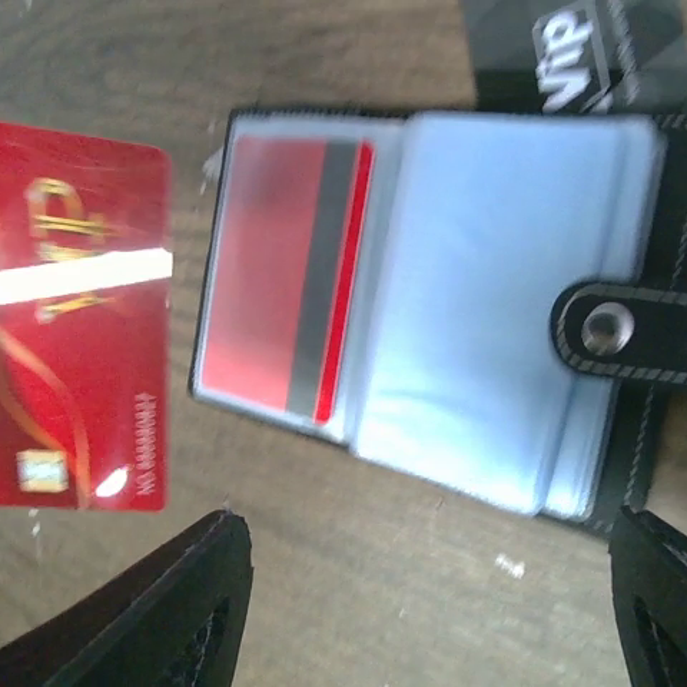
1. For an observer opposite the camera and looking at it, does the dark grey VIP card at (546, 56) appear to the right of the red VIP card at (66, 239)?
No.
2. If the arm must approach the red VIP card at (66, 239) from the side without crossing over the dark grey VIP card at (546, 56) in the image, should it come from the left or right?
Left.
